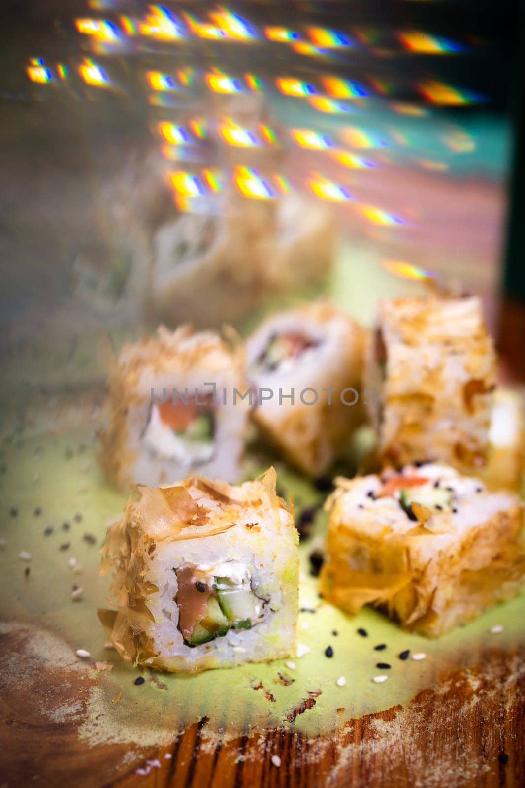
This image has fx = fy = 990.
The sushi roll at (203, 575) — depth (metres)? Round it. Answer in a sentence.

The camera is separated from the sushi roll at (203, 575) by 0.19 m.

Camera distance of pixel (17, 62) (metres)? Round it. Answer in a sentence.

Looking through the camera, pixel (17, 62) is about 0.19 m away.

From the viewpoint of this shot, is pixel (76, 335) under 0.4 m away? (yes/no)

Yes

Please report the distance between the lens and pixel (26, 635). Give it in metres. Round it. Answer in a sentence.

From where the picture was taken, pixel (26, 635) is about 0.19 m away.

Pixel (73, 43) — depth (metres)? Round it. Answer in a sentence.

Judging by eye, pixel (73, 43) is 0.20 m from the camera.

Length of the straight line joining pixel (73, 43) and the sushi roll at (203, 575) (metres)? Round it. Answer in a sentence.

The 3D distance between pixel (73, 43) and the sushi roll at (203, 575) comes to 0.11 m.

